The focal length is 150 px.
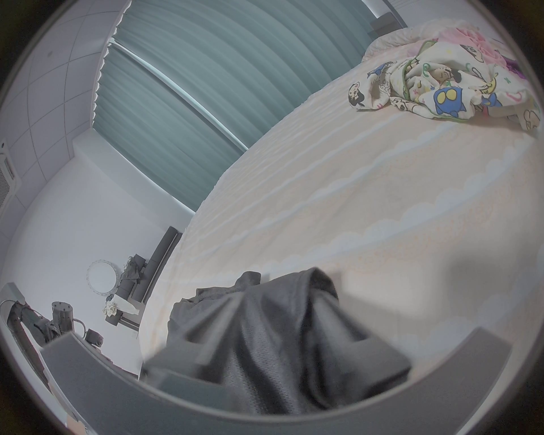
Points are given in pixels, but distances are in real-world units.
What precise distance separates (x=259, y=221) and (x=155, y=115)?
2.040 meters

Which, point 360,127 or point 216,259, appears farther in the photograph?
point 216,259

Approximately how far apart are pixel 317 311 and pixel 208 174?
2.042m

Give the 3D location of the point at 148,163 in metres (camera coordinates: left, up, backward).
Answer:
(1.840, 0.816, -1.717)

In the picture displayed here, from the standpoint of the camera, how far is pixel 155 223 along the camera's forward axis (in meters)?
1.916

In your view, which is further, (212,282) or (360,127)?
(212,282)

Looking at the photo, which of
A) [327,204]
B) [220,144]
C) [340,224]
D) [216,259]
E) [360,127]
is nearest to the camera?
[340,224]

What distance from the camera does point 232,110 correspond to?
118.8cm

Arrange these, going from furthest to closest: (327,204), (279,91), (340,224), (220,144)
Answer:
1. (220,144)
2. (279,91)
3. (327,204)
4. (340,224)

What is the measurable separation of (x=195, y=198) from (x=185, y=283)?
2.152 meters

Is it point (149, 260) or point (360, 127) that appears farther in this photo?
point (149, 260)

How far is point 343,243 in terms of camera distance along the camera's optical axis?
0.111 m

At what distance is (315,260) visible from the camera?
0.396ft

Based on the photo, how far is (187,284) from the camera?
1.023 ft

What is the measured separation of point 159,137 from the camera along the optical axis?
141.7cm

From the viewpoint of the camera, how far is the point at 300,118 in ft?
1.715

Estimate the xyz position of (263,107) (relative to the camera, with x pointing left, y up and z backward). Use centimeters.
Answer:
(7.2, 101.5, -114.8)

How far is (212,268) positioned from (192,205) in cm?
238.9

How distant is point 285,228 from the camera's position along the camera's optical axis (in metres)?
0.177

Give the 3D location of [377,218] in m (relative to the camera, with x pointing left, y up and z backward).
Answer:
(-0.083, -0.001, -0.099)

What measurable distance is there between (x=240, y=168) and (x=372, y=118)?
0.704 meters

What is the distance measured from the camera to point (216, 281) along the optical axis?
0.220 metres

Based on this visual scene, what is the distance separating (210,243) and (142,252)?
2230mm
